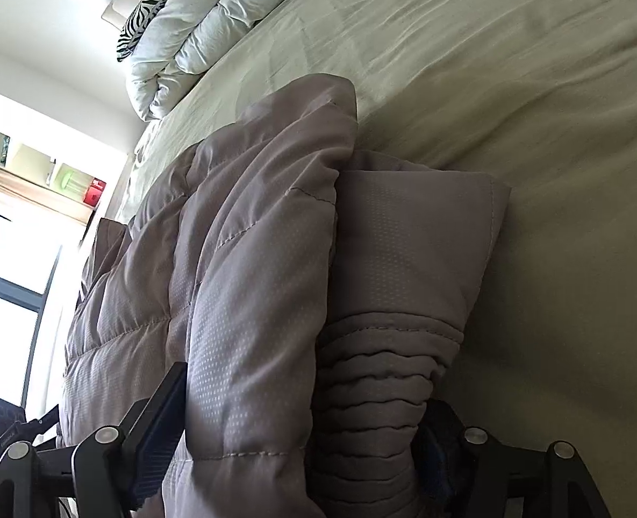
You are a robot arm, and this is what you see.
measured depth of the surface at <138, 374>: 13.9 cm
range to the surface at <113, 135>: 179.0 cm
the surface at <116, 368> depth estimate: 14.8 cm
